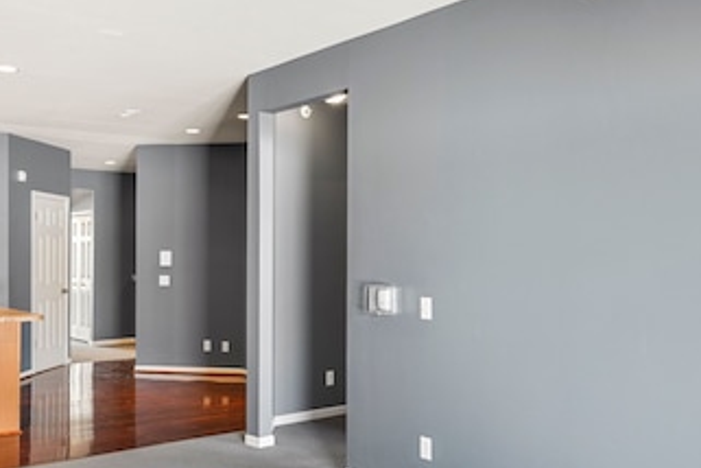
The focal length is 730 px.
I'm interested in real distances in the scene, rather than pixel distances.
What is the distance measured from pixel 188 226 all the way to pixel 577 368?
580 centimetres

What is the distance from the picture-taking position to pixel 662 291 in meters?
3.07

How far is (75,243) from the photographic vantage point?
1097 centimetres

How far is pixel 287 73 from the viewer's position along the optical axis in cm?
489

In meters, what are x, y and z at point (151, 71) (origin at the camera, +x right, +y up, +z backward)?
(-1.39, 1.13, -4.97)

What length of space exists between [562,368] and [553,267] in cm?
45

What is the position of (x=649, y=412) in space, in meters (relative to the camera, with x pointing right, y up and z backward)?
(1.19, -0.73, -3.08)

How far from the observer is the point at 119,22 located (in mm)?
3950

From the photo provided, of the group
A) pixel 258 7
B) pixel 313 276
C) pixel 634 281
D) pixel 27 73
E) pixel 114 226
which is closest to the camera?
pixel 634 281

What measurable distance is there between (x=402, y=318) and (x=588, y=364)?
1085mm

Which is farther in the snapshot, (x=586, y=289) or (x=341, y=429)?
(x=341, y=429)

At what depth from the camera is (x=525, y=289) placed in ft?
11.5

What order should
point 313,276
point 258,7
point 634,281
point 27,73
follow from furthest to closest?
point 313,276, point 27,73, point 258,7, point 634,281

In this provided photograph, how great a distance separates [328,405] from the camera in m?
6.09

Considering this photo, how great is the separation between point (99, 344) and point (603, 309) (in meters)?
8.78

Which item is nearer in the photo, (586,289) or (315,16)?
(586,289)

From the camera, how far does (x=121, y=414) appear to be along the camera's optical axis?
5966 mm

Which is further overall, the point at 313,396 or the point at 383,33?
the point at 313,396

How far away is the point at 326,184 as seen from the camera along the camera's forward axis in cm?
600

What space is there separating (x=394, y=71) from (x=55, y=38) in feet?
6.53

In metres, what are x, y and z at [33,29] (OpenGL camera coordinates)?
(-1.81, 1.16, -4.01)

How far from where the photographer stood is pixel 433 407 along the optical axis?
12.7 ft

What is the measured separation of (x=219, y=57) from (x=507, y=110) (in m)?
2.01
